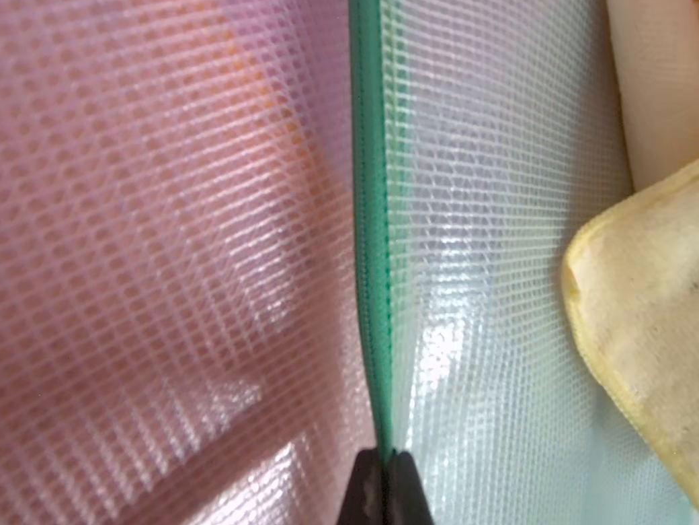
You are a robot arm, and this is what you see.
[request] How far from the camera would you say pixel column 525, row 80 is? In centimetres, please.
[reply] The scene depth at pixel column 525, row 80 is 12.6 centimeters.
[request] Find the distance between pixel column 603, row 355 and the camera. In centimetres, please.
[reply] The estimated depth of pixel column 603, row 355 from the camera is 14.9 centimeters.
[request] Give the depth of pixel column 597, row 7 relative to the camera. In centimetres, please.
[reply] Pixel column 597, row 7 lies at roughly 14.6 centimeters from the camera.
[request] Depth of pixel column 155, row 256 from the viewer? In centimetres, please.
[reply] The scene depth at pixel column 155, row 256 is 8.4 centimeters.
[request] Tell me how far it is between pixel column 155, row 256 and pixel column 385, row 365. In centimetres, please.
[reply] From pixel column 155, row 256 to pixel column 385, row 365 it is 5.8 centimeters.
[request] how far away is pixel column 525, row 80 from pixel column 281, row 458
In centimetres, please.
[reply] Pixel column 281, row 458 and pixel column 525, row 80 sit about 11.5 centimeters from each other.
[request] How much distance separates the camera from pixel column 385, row 365? In centimetres, please.
[reply] Pixel column 385, row 365 sits 11.3 centimeters from the camera.
[request] I'd like the distance from the camera to pixel column 175, row 351. In centimetres, please.
[reply] Pixel column 175, row 351 lies at roughly 9.1 centimeters from the camera.
